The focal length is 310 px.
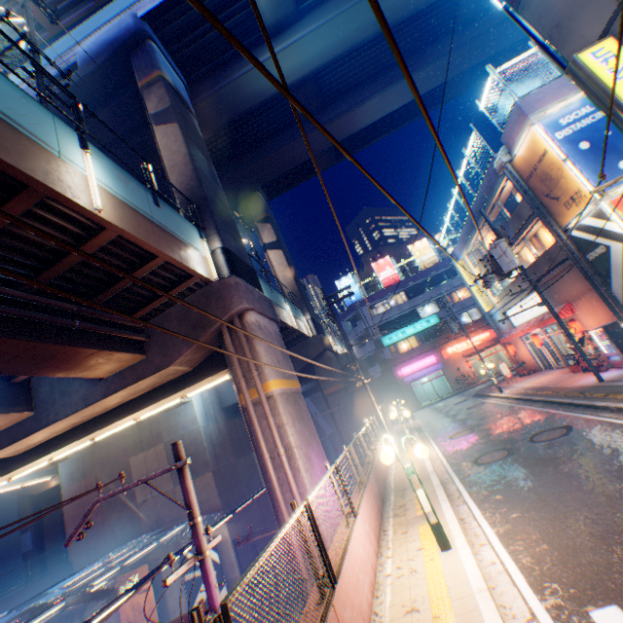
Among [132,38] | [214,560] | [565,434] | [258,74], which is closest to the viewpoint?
[565,434]

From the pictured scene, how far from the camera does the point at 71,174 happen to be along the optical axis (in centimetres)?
696

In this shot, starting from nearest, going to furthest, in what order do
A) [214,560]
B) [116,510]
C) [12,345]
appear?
[12,345] → [214,560] → [116,510]

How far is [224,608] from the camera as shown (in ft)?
8.33

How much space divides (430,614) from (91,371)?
38.9ft

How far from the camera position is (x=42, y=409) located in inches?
487

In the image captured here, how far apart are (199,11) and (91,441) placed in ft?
56.7

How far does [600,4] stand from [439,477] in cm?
1386

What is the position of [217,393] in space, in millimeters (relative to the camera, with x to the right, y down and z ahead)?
(-7662, 6709, 25406)

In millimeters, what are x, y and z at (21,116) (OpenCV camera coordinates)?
(-5858, -3948, 6301)

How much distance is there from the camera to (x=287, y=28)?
19609 millimetres

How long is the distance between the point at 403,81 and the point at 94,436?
3132 cm

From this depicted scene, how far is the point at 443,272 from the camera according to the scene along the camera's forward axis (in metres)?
42.3

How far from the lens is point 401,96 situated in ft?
85.6

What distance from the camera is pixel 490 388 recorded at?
88.7ft

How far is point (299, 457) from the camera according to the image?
1016cm

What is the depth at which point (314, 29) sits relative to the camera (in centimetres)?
1912

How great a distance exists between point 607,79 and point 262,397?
40.0 feet

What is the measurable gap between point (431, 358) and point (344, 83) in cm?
3112

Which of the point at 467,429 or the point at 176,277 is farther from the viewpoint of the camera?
the point at 467,429

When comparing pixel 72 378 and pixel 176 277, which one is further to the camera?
pixel 72 378

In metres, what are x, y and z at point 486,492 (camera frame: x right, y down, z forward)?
(4.82, 4.99, 8.60)

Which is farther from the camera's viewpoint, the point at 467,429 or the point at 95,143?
the point at 95,143
